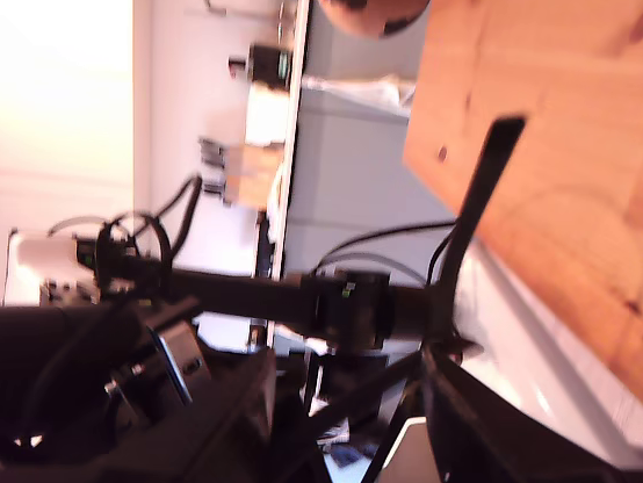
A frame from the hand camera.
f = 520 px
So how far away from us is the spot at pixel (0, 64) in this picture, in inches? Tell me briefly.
The spot at pixel (0, 64) has a depth from the camera of 79.0 in.
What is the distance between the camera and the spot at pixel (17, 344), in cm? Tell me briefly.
In this image, the depth of the spot at pixel (17, 344) is roughly 21.6 cm.
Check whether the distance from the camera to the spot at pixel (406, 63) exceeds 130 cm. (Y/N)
Y
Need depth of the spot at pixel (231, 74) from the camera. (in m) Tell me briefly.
The camera sees the spot at pixel (231, 74) at a depth of 2.272 m.
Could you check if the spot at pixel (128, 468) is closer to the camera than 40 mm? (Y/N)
N
